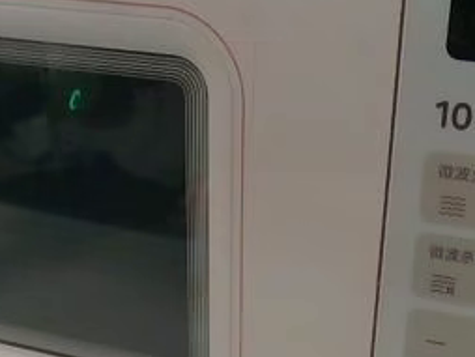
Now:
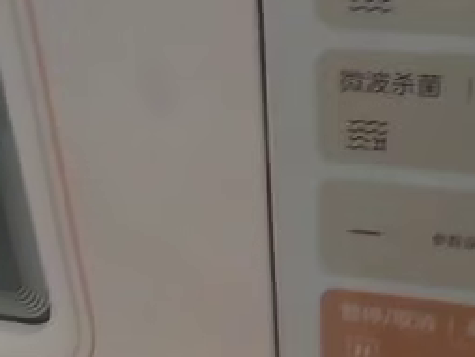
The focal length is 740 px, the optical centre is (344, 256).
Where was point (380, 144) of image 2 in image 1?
[450, 290]
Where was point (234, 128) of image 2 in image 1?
[359, 272]
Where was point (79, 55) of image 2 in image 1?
[266, 219]
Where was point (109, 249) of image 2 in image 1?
[261, 339]
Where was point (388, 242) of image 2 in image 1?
[448, 350]
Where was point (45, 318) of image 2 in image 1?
out of view
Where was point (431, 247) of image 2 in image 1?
out of view
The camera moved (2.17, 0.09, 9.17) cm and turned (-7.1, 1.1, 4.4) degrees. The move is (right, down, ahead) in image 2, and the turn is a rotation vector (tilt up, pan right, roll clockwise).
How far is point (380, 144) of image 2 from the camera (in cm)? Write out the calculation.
Same point in image 1: (450, 290)
Lens distortion: small
With the camera's turn undone = (450, 290) rotated by (7.1, -1.1, -4.4) degrees = (435, 191)
Disparity in x = 435 − 380 = 55 px
Pixels from centre = 435 − 344 = 91 px
Depth = (focal length × move right − pixels from centre × move ahead) / disparity = (740 × 2.17 − 91 × 9.17) / 55 = (1605.8 − 834.47) / 55 = 771.33 / 55 = 14.0 cm
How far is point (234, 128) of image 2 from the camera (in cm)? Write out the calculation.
Same point in image 1: (359, 272)
Lens distortion: small
With the camera's turn undone = (359, 272) rotated by (7.1, -1.1, -4.4) degrees = (342, 179)
Disparity in x = 342 − 234 = 108 px
Pixels from centre = 342 − 344 = -2 px
Depth = (focal length × move right − pixels from centre × move ahead) / disparity = (740 × 2.17 − (-2) × 9.17) / 108 = (1605.8 − (-18.34)) / 108 = 1624.14 / 108 = 15.0 cm
